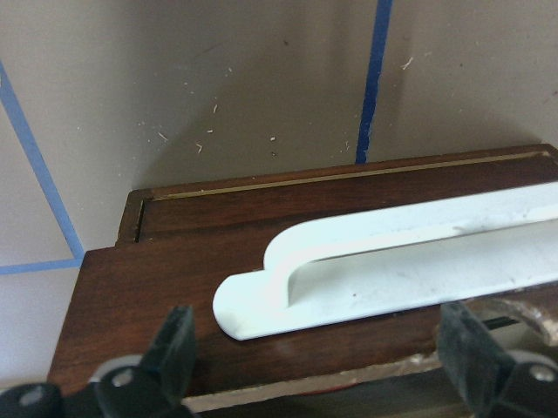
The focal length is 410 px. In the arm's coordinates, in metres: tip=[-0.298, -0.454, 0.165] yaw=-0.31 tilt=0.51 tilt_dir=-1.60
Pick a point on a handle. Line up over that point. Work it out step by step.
Handle: pixel (392, 262)
Going straight down, the gripper lands at: (268, 111)
Offset right in the image ≈ 0.043 m
Offset up in the image ≈ -0.013 m
Image right, in the arm's axes = (cos(yaw), sin(yaw)) = (cos(-0.31), sin(-0.31)) = (0.952, -0.305)
Image up, in the arm's axes = (-sin(yaw), cos(yaw)) = (0.305, 0.952)
Move = offset right × image right + offset up × image up = 0.043 × (0.952, -0.305) + (-0.013) × (0.305, 0.952) = (0.037, -0.025) m
New position = tip + move = (-0.298, -0.454) + (0.037, -0.025) = (-0.261, -0.479) m
Length of the move = √(0.037² + (-0.025)²) = 0.045 m
Lined up before the move (within 0.02 m)? 0.045 ≥ 0.02, so no
